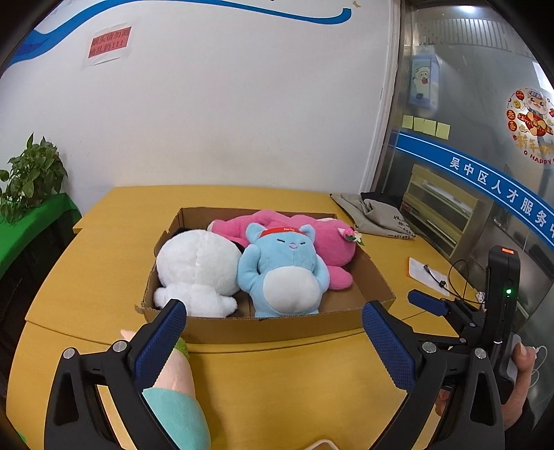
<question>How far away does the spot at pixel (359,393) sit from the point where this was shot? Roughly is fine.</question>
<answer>259 millimeters</answer>
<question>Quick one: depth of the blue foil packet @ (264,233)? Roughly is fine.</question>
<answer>No blue foil packet in view</answer>
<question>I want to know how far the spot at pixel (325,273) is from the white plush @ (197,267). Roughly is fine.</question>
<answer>239 millimeters</answer>
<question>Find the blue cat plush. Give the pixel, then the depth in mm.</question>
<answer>(284,270), 340 millimeters</answer>
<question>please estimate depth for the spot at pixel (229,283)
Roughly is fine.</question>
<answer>341 millimeters</answer>
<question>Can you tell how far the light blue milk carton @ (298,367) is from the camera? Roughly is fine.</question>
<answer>Not in this picture</answer>
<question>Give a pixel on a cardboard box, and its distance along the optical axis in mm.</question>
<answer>(263,327), 297 millimeters</answer>
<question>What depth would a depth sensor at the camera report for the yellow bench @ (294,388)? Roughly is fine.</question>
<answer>267 millimeters</answer>
